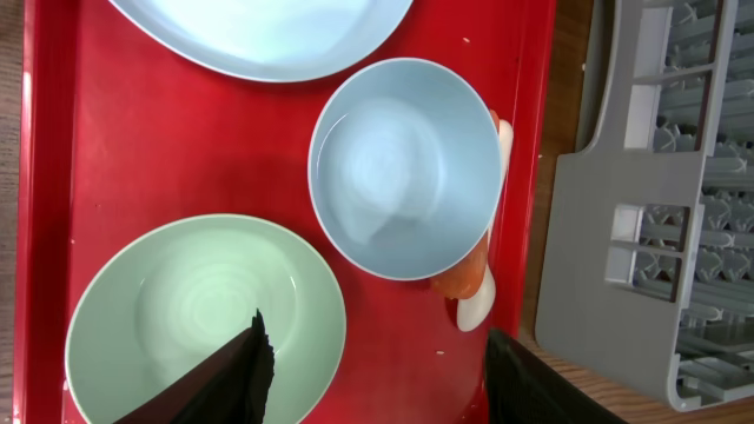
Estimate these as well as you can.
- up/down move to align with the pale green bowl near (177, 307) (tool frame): Down: 6.6 cm
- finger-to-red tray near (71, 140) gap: 18.6 cm
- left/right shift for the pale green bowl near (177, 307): Left: 10.9 cm
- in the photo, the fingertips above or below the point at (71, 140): Below
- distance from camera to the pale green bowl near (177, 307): 20.9 cm
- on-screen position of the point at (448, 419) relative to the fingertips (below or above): Below
